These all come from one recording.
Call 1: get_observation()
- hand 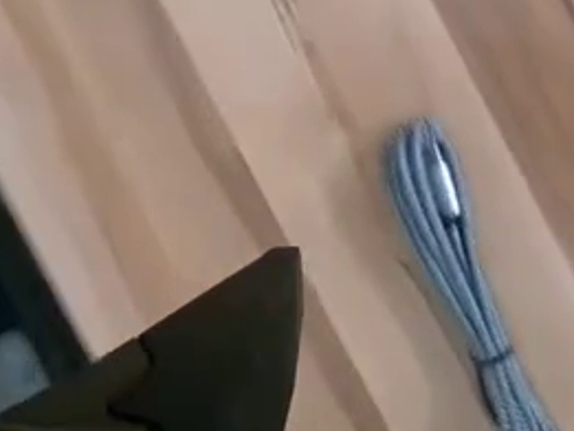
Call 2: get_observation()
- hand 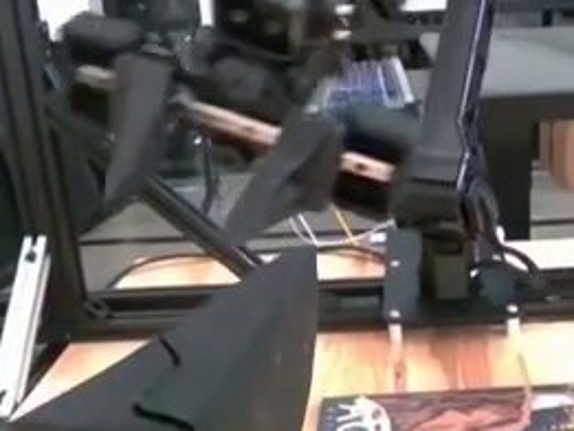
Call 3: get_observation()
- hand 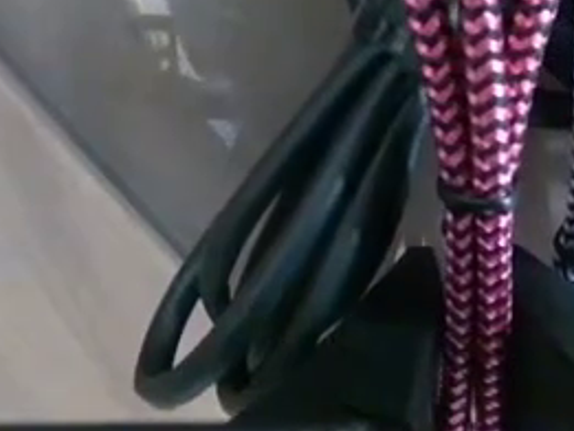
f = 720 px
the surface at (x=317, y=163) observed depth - 102 millimetres.
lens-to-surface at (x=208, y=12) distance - 114 millimetres.
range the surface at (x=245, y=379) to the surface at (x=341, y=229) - 26 millimetres.
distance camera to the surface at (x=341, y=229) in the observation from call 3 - 99 millimetres.
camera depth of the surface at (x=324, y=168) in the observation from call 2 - 347 millimetres.
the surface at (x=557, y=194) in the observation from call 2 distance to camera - 3122 millimetres.
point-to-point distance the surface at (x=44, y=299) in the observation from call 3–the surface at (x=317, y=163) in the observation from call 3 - 62 millimetres.
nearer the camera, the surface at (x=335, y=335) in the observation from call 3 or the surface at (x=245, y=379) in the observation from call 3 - The surface at (x=335, y=335) in the observation from call 3.
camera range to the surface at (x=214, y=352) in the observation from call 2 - 73 millimetres.
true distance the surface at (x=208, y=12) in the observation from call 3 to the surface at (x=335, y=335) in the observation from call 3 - 62 millimetres.
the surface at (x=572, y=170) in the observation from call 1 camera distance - 245 millimetres.
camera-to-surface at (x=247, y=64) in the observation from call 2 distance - 353 millimetres.
